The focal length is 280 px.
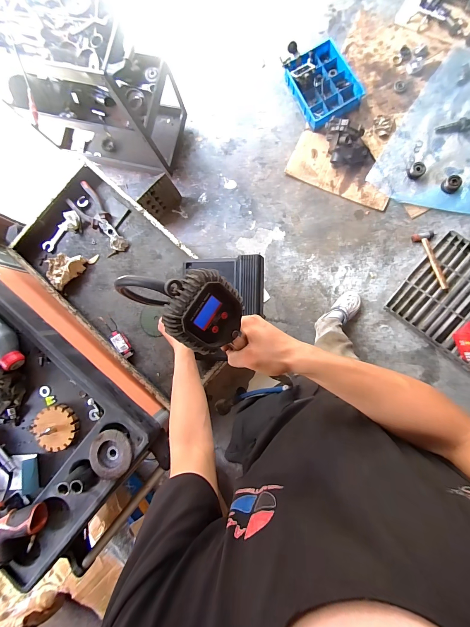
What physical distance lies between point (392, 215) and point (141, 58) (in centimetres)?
119.7

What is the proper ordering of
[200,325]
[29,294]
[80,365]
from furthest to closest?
[29,294]
[80,365]
[200,325]

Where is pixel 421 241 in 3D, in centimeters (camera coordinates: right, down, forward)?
(84.7, -32.7, 127.3)

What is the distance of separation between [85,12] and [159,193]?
0.56m

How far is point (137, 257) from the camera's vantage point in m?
0.77

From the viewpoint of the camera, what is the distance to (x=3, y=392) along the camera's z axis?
0.56 meters

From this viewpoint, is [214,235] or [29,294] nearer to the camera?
[29,294]

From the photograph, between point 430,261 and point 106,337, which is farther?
point 430,261

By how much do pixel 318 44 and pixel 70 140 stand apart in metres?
1.22

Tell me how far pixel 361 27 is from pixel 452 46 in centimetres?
40.3

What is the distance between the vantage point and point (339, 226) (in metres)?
1.33

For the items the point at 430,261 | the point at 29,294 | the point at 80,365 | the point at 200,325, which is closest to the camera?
the point at 200,325

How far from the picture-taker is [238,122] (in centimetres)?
134.4

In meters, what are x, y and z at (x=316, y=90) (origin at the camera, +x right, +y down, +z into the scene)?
(0.371, -1.020, 1.283)

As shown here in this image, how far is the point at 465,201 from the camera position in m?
1.23

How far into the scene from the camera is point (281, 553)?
0.23 metres

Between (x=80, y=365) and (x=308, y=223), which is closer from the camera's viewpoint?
(x=80, y=365)

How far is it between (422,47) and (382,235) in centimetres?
83.3

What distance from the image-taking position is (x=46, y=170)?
1256 mm

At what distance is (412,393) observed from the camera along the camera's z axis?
341mm

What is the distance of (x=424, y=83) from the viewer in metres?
1.27

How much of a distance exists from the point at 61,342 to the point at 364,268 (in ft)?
4.07

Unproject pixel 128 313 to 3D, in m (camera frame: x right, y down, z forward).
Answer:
(-0.290, -0.001, 0.762)
